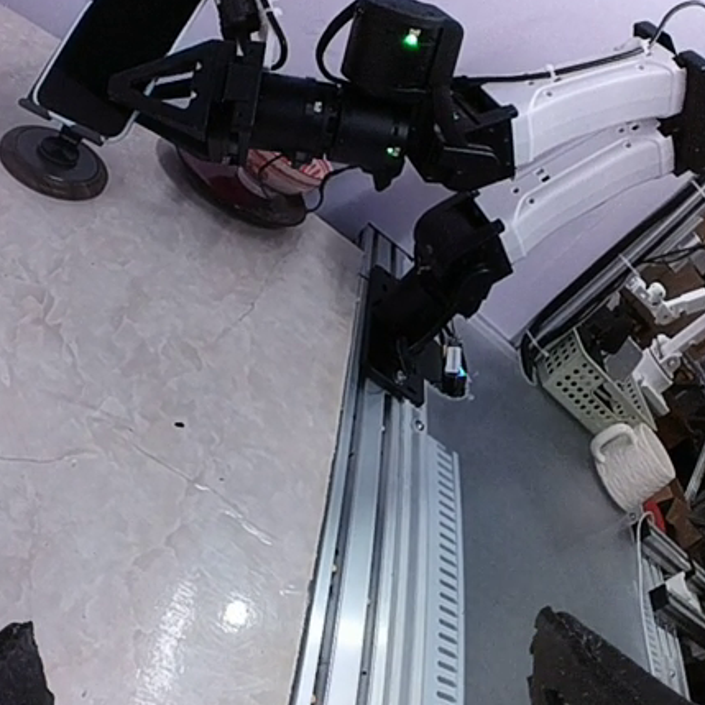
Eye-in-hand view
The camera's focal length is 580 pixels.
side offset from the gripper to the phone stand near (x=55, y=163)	Left: 17.2 cm
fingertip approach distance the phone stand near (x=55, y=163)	37.0 cm
